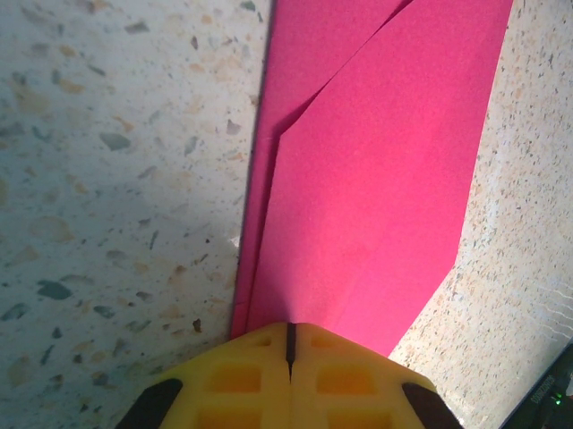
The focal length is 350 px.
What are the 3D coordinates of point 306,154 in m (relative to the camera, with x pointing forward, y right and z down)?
(0.077, 0.004, -0.013)

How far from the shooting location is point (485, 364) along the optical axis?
0.218 meters

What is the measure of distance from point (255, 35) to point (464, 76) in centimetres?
7.5

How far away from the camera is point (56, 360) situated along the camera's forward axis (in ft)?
0.198

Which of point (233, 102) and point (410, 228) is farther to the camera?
point (410, 228)

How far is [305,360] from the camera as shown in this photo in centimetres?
7.0

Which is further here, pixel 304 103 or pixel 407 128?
pixel 407 128

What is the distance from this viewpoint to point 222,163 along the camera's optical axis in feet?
0.225

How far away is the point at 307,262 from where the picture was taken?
88 mm

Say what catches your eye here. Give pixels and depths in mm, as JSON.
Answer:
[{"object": "paper", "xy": [375, 179], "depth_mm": 95}]

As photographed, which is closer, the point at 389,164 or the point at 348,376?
the point at 348,376

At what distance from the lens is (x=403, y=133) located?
97mm

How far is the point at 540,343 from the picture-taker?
11.79 inches

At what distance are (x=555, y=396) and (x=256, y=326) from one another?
40.5cm

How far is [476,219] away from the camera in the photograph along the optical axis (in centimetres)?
14.7

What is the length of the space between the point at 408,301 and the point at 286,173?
0.265 feet

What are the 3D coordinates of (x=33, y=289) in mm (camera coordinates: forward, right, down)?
(55, -40, 12)
